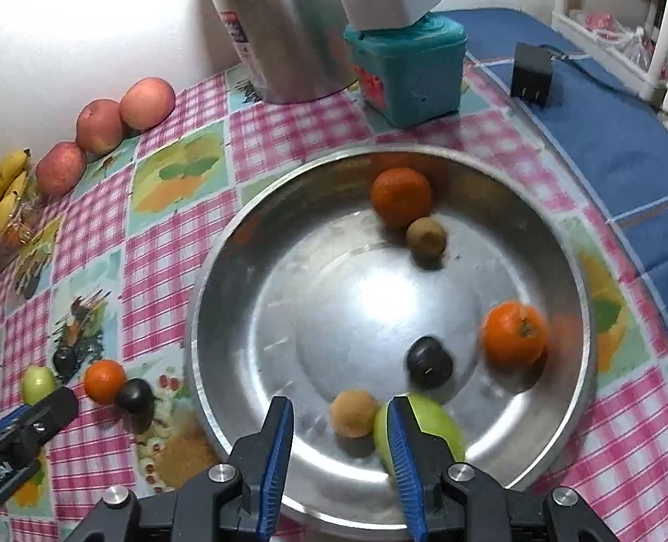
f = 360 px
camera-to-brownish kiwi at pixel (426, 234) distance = 8.1 in
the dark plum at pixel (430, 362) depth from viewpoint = 6.8 in
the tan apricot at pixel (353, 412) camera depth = 6.7 in
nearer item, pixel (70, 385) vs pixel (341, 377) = pixel (341, 377)
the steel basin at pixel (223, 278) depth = 8.7 in
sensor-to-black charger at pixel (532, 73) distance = 9.8 in
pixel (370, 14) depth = 8.0 in
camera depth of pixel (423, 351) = 7.0 in
